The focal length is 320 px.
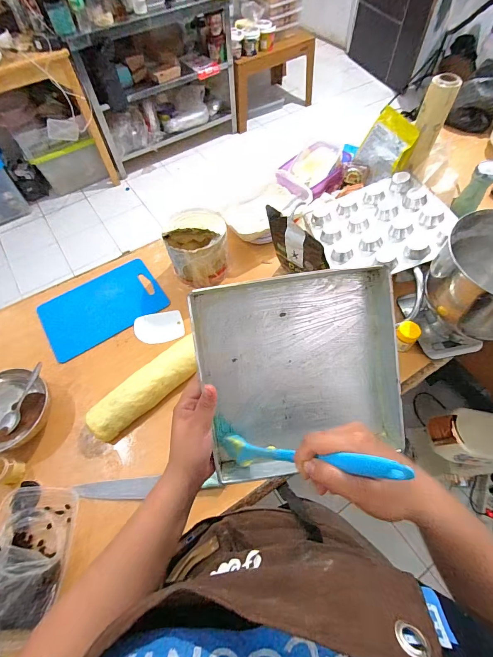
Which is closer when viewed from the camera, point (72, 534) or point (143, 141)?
point (72, 534)

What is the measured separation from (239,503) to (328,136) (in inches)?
107.34

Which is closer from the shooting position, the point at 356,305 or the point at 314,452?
the point at 314,452

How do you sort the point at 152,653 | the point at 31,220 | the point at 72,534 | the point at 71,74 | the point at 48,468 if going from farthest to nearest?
1. the point at 31,220
2. the point at 71,74
3. the point at 48,468
4. the point at 72,534
5. the point at 152,653

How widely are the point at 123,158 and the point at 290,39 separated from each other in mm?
1401

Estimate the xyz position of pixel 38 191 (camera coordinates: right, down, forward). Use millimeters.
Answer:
(-1335, -882, 2033)

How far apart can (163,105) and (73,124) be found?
0.58 metres

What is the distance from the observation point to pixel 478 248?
654 millimetres

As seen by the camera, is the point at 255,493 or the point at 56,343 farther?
the point at 56,343

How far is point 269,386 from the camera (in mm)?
405

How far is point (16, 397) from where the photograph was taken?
2.200 ft

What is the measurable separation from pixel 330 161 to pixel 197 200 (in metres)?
1.69

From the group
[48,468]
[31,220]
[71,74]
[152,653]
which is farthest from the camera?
[31,220]

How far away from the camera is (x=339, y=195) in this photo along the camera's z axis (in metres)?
0.91

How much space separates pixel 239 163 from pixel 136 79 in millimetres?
895

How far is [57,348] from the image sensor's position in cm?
76.0

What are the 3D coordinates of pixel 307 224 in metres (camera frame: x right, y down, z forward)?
(0.173, -0.295, 0.894)

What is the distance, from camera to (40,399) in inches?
26.41

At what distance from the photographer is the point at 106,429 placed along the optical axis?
62.9 cm

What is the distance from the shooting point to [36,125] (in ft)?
5.85

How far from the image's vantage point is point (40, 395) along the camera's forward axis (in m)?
0.67

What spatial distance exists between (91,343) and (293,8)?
2.51 meters

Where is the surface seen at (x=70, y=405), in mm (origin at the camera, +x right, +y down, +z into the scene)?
(-385, 169, 692)
